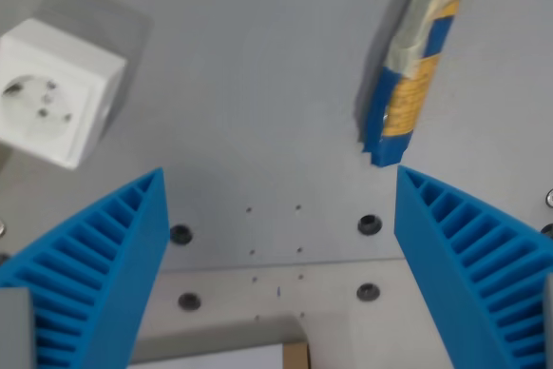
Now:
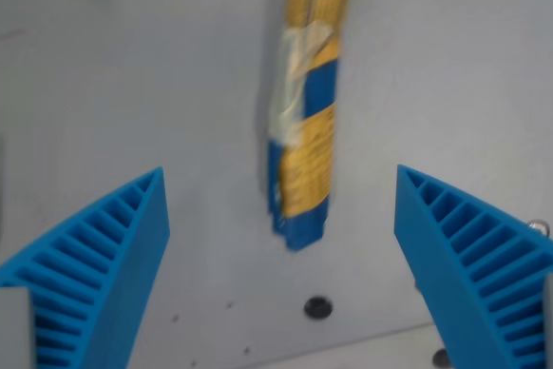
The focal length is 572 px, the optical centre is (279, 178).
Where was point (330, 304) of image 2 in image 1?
[379, 224]
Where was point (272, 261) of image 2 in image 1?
[344, 177]
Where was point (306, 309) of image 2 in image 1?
[358, 225]
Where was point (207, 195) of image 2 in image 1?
[309, 109]
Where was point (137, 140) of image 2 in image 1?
[266, 49]
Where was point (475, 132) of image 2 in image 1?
[537, 102]
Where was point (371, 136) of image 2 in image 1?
[456, 87]
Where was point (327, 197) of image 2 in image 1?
[412, 129]
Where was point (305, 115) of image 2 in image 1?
[424, 55]
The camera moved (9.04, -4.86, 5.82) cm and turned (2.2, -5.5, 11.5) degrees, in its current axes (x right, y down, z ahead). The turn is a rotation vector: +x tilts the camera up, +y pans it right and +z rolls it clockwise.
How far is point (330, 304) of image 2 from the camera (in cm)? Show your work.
Match in image 1: (379, 224)
Lens distortion: small
With the camera's turn undone = (379, 224) rotated by (-2.2, 5.5, -11.5) degrees = (446, 220)
Shift in x = 446 - 330 = 116 px
Pixels from centre = 446 - 279 = 167 px
Depth = (focal length × move right - pixels from centre × move ahead) / shift = (572 × 9.04 - 167 × 5.82) / 116 = (5170.88 - 971.94) / 116 = 4198.94 / 116 = 36.2 cm
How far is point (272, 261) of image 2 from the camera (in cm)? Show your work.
Match in image 1: (344, 177)
Lens distortion: small
With the camera's turn undone = (344, 177) rotated by (-2.2, 5.5, -11.5) degrees = (401, 180)
Shift in x = 401 - 272 = 129 px
Pixels from centre = 401 - 279 = 122 px
Depth = (focal length × move right - pixels from centre × move ahead) / shift = (572 × 9.04 - 122 × 5.82) / 129 = (5170.88 - 710.04) / 129 = 4460.84 / 129 = 34.6 cm
